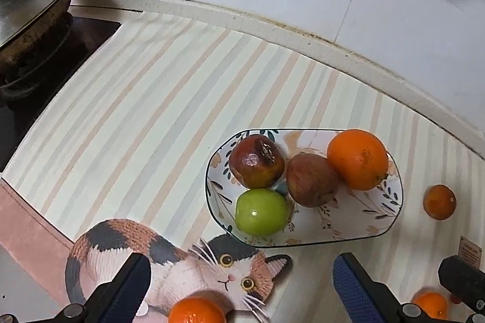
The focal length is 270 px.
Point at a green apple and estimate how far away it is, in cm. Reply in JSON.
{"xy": [261, 209], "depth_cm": 28.3}
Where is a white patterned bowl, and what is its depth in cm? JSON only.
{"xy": [356, 215], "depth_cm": 33.5}
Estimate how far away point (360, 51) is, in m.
0.396
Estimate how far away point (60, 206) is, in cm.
32.4
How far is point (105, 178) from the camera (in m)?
0.344
